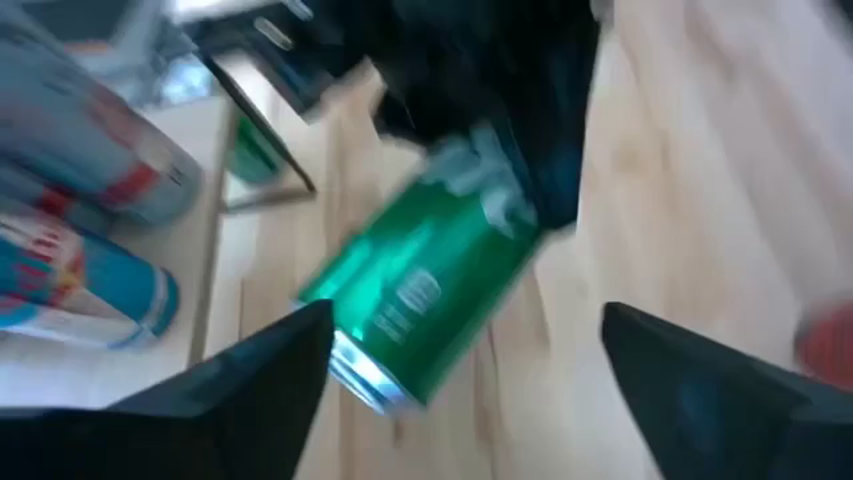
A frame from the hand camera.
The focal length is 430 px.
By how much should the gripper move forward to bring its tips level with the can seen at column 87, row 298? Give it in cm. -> I'd say 7.9 cm.
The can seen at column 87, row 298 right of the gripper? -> no
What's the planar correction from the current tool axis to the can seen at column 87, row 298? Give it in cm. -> Shift 16.8 cm left and 3.5 cm down.
